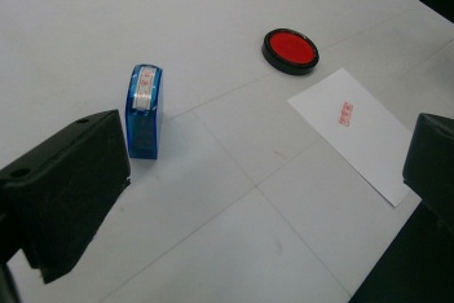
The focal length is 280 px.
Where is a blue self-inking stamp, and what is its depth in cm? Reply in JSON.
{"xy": [145, 101], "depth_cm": 18.0}
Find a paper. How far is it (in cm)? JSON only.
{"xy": [351, 118], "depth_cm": 30.6}
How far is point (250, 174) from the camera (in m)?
0.236
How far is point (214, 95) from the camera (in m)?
0.273
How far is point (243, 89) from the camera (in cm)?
28.7
